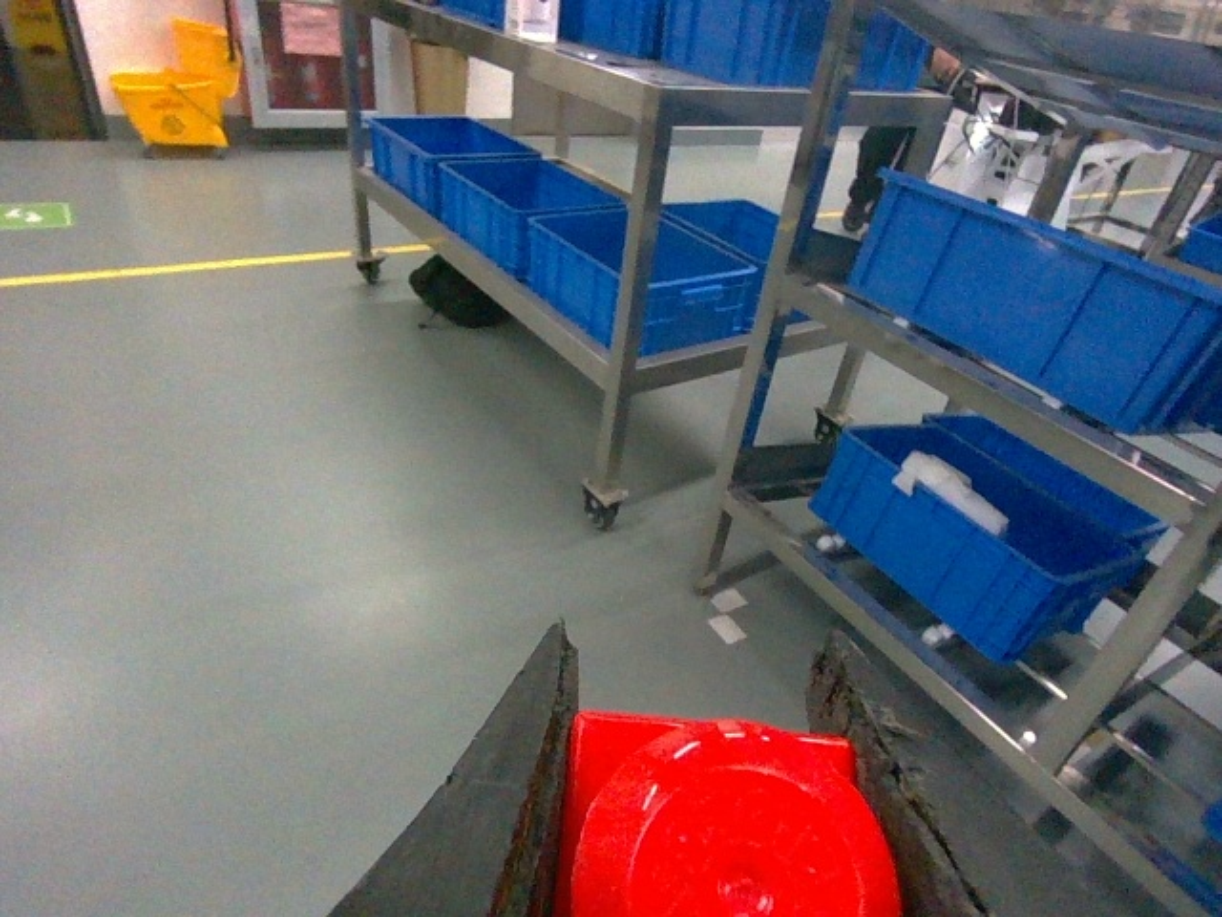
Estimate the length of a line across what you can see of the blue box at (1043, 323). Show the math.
Real size: about 17.1 cm
Opposite edges: (1023, 378), (1075, 238)
Size in the image = sqrt((1075 - 1023)^2 + (378 - 238)^2) = 149 px
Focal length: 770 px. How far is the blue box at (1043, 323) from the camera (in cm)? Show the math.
Depth = focal length * real size / size in the image = 770 * 17.1 / 149 = 88.4 cm
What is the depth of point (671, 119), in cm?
122.6
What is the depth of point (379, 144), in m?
2.261
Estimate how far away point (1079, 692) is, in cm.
93.0
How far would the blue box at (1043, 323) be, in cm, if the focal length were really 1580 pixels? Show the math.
Depth = focal length * real size / size in the image = 1580 * 17.1 / 149 = 181.3 cm
